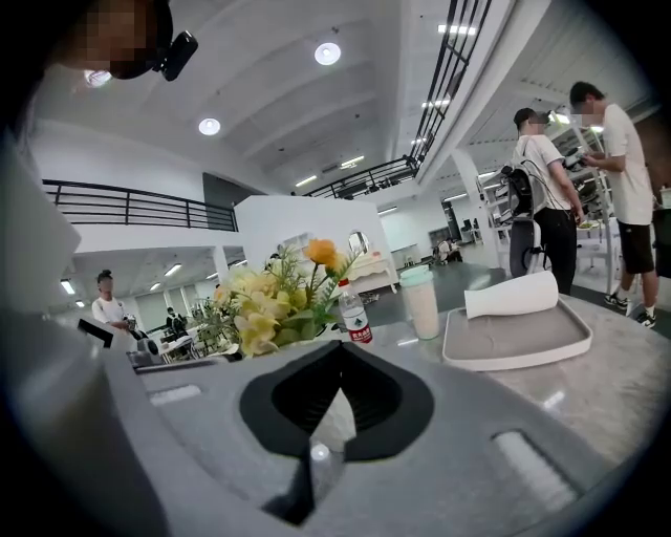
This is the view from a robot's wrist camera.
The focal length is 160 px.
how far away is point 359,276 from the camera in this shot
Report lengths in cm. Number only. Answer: 345.8
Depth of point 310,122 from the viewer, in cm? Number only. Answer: 464.5
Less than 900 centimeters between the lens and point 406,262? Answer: yes
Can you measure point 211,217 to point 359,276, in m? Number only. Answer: 4.335
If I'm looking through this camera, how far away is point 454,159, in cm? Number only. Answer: 235.3
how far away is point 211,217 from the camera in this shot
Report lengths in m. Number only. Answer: 3.655
